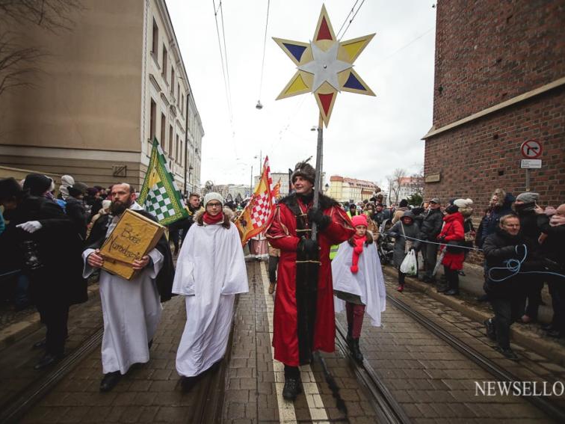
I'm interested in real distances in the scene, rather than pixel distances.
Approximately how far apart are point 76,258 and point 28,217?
64cm

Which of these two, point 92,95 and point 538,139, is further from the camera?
point 92,95

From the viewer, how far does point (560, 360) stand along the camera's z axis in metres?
3.56

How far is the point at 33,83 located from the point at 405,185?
71.8 m

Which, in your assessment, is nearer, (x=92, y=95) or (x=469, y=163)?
(x=469, y=163)

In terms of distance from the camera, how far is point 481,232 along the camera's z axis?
20.6 ft

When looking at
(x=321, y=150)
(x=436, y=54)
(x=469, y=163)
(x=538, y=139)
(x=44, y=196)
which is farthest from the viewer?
(x=436, y=54)

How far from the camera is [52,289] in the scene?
329cm

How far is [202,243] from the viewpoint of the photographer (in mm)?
3311

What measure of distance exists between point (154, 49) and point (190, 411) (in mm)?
18989

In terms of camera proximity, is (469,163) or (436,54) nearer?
(469,163)

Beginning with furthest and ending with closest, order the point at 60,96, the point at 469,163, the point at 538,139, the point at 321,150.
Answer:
the point at 60,96 > the point at 469,163 > the point at 538,139 > the point at 321,150

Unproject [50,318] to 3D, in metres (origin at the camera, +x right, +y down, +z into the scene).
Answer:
(-2.50, 1.15, 3.32)

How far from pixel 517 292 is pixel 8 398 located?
17.9 feet

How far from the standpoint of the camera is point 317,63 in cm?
322

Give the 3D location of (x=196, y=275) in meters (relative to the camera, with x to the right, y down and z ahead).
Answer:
(-0.92, 0.68, 3.24)

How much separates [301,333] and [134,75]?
15213mm

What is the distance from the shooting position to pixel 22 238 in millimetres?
3140

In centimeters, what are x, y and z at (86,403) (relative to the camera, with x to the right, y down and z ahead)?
(-174, 170, 273)

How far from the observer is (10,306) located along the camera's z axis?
4.80m

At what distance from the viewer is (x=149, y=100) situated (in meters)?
15.5

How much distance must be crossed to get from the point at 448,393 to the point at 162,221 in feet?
15.1

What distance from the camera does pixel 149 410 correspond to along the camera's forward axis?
2.64 m
